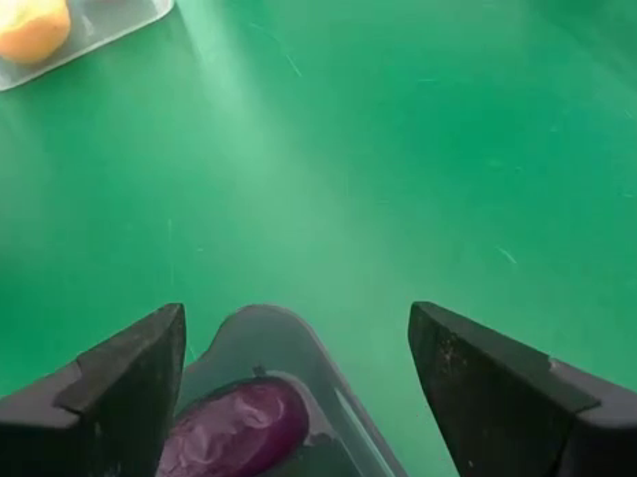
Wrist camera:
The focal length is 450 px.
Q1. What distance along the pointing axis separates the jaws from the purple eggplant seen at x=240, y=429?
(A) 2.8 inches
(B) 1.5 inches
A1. A

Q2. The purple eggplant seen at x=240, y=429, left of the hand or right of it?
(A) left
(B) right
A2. A

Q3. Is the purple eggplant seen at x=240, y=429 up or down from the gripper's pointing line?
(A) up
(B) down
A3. B

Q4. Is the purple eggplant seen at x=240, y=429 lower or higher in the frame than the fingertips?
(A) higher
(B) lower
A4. B

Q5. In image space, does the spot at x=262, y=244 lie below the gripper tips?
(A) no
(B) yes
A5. A

